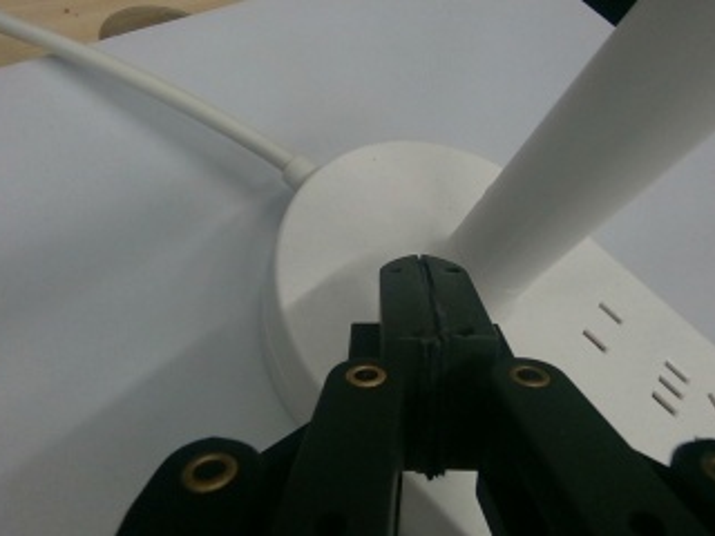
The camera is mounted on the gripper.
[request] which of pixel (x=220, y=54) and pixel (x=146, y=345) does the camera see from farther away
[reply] Pixel (x=220, y=54)
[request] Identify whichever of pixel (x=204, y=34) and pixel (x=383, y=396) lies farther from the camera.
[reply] Pixel (x=204, y=34)
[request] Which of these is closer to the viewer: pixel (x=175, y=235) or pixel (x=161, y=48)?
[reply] Pixel (x=175, y=235)
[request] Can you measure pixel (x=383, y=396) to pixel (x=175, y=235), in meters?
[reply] 0.101 metres
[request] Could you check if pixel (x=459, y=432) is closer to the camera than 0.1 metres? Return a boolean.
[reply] True
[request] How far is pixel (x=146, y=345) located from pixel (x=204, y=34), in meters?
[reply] 0.132 metres
